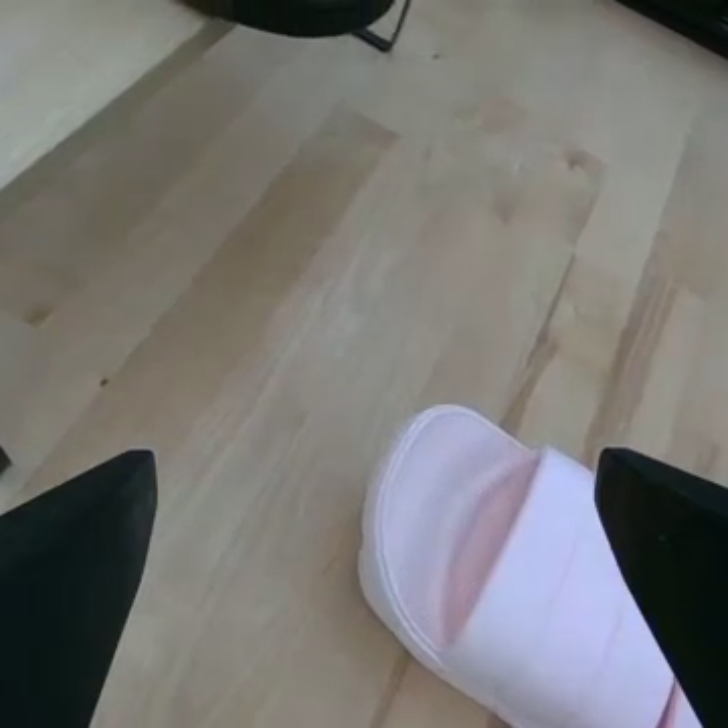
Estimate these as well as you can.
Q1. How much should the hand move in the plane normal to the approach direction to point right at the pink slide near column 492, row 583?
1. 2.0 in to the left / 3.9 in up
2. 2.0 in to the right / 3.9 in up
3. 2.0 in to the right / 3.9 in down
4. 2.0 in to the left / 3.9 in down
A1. 3

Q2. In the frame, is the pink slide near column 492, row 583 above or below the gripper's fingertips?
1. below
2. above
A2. 1

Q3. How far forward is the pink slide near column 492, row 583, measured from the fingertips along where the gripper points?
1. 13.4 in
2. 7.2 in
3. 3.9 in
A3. 3

